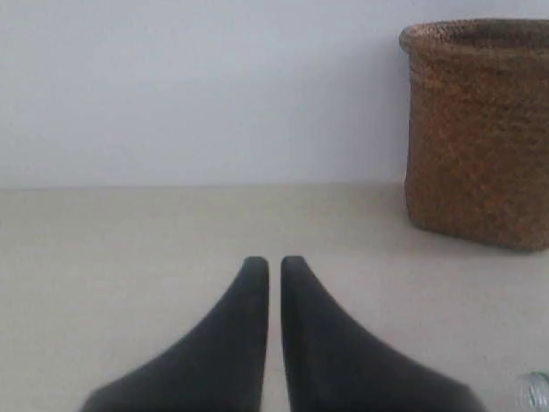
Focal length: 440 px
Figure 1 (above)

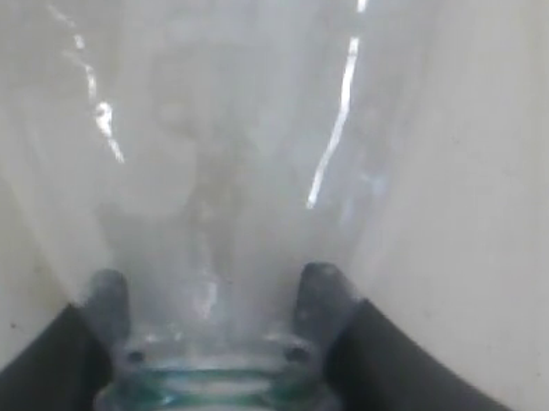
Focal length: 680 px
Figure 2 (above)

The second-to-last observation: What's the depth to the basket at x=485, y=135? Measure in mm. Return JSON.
{"result_mm": 461}

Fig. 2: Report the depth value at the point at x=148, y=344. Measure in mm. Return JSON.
{"result_mm": 106}

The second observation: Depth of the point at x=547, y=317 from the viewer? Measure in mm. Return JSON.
{"result_mm": 135}

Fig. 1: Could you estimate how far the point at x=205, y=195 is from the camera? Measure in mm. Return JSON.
{"result_mm": 669}

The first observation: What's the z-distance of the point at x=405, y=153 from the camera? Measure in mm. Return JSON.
{"result_mm": 680}

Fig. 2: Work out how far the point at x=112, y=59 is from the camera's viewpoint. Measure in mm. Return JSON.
{"result_mm": 128}

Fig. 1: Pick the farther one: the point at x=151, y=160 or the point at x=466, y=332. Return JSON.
{"result": "point at x=151, y=160"}

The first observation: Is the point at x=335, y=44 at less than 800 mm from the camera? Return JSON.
{"result": true}

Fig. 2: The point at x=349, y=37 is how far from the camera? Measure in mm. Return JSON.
{"result_mm": 132}

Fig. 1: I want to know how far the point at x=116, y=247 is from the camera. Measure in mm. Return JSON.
{"result_mm": 547}

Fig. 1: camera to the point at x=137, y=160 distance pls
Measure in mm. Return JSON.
{"result_mm": 683}

